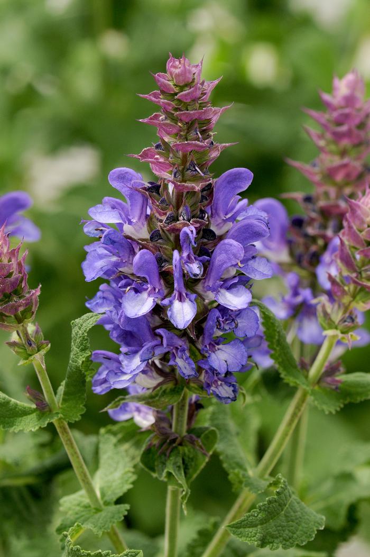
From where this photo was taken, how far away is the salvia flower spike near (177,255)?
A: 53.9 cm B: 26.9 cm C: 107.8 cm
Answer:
B
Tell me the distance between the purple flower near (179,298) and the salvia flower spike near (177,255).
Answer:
1.1 cm
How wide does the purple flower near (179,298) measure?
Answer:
0.9 cm
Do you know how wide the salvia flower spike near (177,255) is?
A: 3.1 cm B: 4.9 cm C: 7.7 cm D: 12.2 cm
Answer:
B
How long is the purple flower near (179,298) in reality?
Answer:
2.0 cm
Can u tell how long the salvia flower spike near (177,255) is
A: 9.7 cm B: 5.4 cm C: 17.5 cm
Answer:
A
